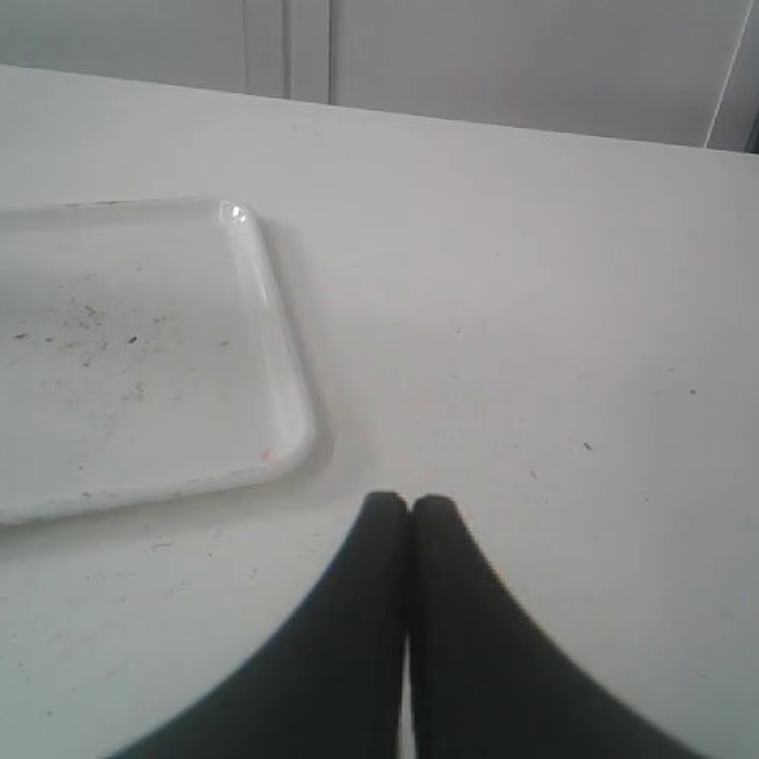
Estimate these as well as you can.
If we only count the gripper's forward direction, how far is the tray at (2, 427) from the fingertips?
215 mm
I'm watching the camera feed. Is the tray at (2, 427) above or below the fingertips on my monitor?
above
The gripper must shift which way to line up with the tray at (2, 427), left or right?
left
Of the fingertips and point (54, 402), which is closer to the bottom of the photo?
the fingertips
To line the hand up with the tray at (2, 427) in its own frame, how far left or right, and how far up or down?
177 mm left, then 84 mm down
